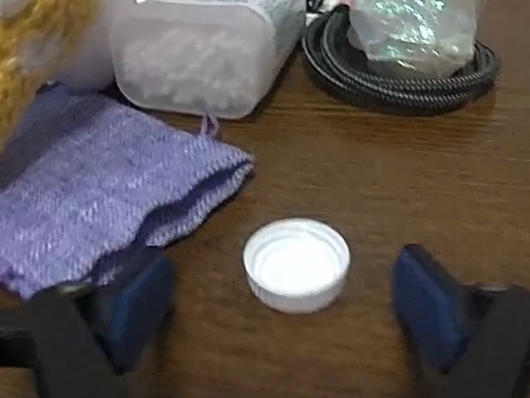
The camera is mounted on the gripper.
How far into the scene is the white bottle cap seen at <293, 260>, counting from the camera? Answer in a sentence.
The camera is separated from the white bottle cap seen at <293, 260> by 16.8 cm.

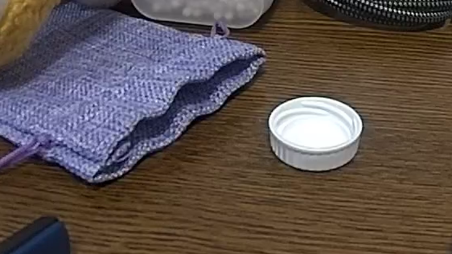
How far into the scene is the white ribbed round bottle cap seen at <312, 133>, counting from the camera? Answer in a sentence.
The camera is separated from the white ribbed round bottle cap seen at <312, 133> by 19.2 cm.

